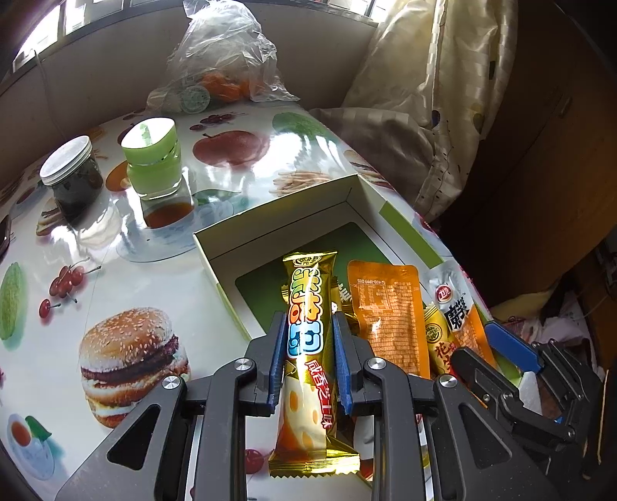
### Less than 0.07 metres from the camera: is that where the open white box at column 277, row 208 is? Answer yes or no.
No

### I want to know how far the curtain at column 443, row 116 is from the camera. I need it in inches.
15.0

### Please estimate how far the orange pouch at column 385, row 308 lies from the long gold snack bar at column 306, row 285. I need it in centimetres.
5.4

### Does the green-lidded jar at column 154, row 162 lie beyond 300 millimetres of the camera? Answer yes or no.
No

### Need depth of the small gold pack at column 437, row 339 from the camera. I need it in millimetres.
138

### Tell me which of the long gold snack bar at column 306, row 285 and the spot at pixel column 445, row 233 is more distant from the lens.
spot at pixel column 445, row 233

